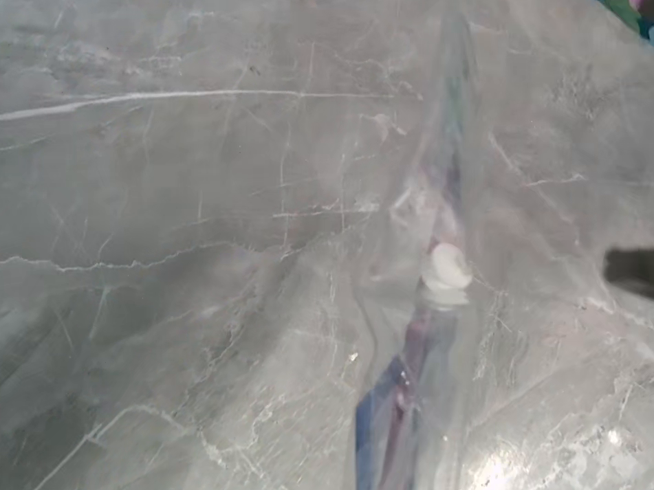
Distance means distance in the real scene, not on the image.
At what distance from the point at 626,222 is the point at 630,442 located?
177 mm

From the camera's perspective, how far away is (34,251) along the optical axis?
0.28m

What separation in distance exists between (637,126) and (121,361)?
1.562ft

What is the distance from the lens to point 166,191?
0.32 m

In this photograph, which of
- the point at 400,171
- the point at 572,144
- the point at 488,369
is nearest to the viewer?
the point at 488,369

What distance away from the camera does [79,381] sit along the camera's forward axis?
260mm

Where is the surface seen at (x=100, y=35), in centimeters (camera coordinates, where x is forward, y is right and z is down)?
(35.5, -15.5, -13.4)

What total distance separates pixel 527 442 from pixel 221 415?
0.20 m

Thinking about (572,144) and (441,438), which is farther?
(572,144)

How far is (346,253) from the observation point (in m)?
0.32

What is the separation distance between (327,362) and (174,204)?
136mm

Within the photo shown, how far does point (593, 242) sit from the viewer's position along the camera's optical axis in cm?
36.2

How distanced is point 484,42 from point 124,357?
38.6 centimetres

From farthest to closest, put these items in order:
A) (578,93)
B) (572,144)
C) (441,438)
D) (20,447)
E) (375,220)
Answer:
(578,93) → (572,144) → (375,220) → (441,438) → (20,447)

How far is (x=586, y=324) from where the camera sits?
32.9cm

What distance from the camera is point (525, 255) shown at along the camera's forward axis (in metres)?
0.34

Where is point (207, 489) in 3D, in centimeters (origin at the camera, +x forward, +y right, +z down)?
(24.6, -6.4, 12.5)

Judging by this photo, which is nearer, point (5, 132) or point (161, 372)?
point (161, 372)

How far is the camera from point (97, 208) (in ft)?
0.99

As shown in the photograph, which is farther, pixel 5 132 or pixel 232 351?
pixel 5 132

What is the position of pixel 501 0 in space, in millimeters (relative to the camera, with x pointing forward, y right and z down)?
(462, 174, -223)

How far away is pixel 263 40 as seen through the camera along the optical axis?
1.252 ft

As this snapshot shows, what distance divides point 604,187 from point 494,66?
143 millimetres
